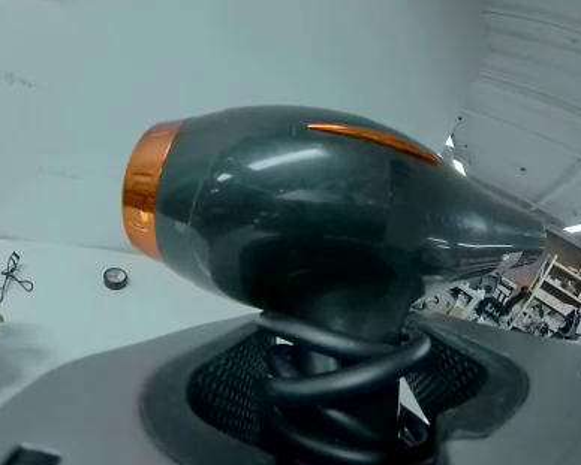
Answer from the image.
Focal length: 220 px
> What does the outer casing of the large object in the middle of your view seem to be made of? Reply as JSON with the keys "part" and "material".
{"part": "outer casing", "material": "glossy plastic"}
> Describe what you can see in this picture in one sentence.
A dark, glossy hair dryer with copper-orange trim and a black cord wrapped around its handle is right in front of the gripper, with a white surface holding a small round black item behind it and cluttered shelves off to the right.
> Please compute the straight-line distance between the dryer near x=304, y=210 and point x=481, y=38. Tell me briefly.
About 2015 mm.
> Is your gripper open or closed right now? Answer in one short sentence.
It seems to be closed around the cord-wrapped handle of the hair dryer.
